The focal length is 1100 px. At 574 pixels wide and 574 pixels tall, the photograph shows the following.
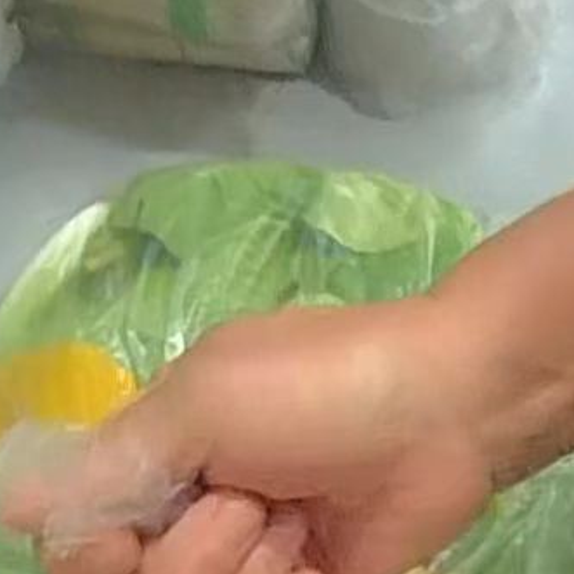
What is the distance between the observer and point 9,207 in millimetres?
831

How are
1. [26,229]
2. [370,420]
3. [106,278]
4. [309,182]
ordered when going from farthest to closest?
[26,229], [309,182], [106,278], [370,420]

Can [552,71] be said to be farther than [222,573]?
Yes

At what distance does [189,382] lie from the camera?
0.253 metres

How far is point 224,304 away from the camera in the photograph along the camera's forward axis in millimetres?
492

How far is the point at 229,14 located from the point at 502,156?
269 mm

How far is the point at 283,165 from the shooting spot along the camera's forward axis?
1.822 feet

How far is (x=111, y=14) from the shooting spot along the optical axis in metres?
0.817

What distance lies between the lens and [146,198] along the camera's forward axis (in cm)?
51.6

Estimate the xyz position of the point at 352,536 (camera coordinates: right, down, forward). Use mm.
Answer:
(17, 61, 276)

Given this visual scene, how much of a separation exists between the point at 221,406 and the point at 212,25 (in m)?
0.621

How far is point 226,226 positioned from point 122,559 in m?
0.277

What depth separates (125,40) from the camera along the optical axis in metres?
0.843

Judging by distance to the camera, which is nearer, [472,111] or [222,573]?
[222,573]

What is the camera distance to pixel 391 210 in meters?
0.553

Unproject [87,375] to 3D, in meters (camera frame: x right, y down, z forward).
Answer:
(-0.081, 0.035, 0.461)

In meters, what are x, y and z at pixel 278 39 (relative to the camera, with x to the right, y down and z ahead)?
(-0.007, -0.196, 0.856)

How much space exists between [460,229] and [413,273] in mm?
44

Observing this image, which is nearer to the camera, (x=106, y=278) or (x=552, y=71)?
(x=106, y=278)

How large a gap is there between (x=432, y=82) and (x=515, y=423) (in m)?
0.631

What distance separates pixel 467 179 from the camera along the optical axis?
3.040 ft

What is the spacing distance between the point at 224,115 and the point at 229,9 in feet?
0.300

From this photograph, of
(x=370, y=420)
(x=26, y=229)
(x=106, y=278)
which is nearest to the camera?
(x=370, y=420)
